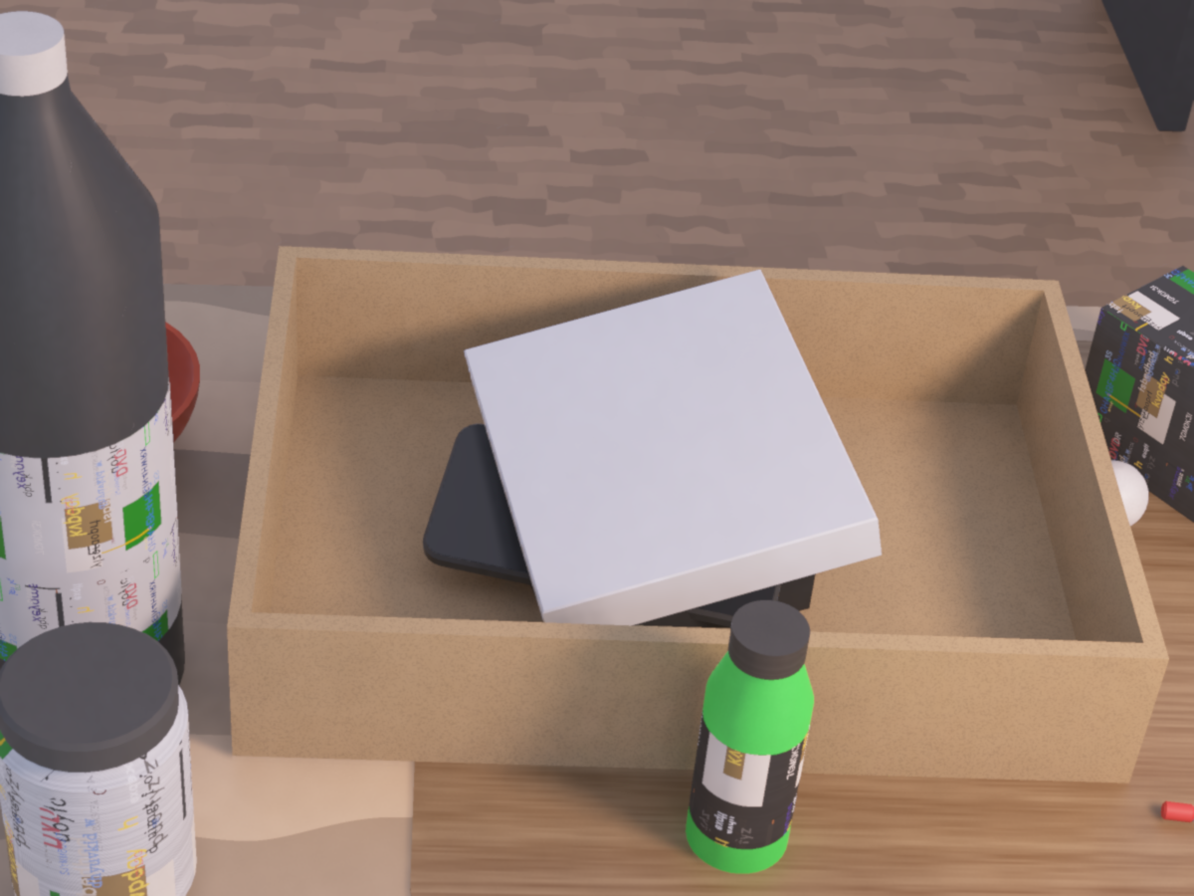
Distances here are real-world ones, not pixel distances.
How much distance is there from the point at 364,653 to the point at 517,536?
5.21 inches

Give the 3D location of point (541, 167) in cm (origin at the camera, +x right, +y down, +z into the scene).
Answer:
(-6.4, -32.4, 272.3)

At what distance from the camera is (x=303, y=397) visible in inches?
45.59

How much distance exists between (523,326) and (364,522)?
13.4 cm

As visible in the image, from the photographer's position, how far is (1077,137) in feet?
9.371

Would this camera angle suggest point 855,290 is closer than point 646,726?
No

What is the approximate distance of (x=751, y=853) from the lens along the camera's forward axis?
3.097 feet

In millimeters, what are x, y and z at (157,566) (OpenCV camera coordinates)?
(-177, 48, 951)

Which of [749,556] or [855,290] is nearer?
[749,556]

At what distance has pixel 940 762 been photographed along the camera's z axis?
99.3 centimetres

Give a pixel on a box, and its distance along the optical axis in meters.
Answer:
(668, 456), 1.025 meters

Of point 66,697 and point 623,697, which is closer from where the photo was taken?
point 66,697

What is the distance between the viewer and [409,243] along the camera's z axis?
2.589m

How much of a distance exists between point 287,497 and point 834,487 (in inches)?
10.51

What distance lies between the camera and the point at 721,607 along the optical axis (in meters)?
1.035

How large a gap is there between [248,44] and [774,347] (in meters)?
1.941

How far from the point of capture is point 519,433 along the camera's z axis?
3.448 ft

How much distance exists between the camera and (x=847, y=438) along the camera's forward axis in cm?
116.4

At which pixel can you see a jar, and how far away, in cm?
[96,766], 84.1 cm
